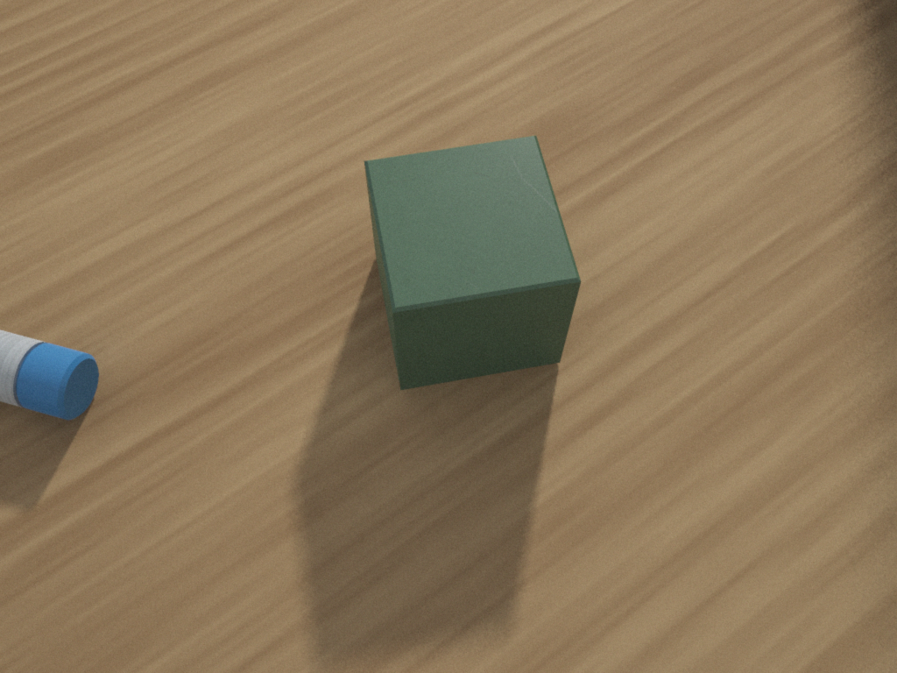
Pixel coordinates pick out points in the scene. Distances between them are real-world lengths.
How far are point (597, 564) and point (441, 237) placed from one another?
8.2 cm

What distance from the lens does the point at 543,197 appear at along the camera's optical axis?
20.0 centimetres

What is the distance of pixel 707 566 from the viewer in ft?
0.663

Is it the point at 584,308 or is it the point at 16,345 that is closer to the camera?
the point at 16,345

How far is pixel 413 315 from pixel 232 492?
2.49 inches

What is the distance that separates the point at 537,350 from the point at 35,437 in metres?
0.123

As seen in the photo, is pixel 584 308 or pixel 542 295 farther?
pixel 584 308

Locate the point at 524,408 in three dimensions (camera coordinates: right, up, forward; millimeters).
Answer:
(19, -18, 220)

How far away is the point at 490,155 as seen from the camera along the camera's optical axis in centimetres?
20.5

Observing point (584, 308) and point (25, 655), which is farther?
point (584, 308)

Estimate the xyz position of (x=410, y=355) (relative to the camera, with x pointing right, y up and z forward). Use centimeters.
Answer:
(-0.9, -0.4, 20.5)

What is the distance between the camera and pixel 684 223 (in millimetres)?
246

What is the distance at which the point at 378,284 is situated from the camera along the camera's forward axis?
0.236m

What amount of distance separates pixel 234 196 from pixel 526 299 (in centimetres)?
10.0

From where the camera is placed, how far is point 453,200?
0.653ft

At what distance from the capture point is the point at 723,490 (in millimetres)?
210

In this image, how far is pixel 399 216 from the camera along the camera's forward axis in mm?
197
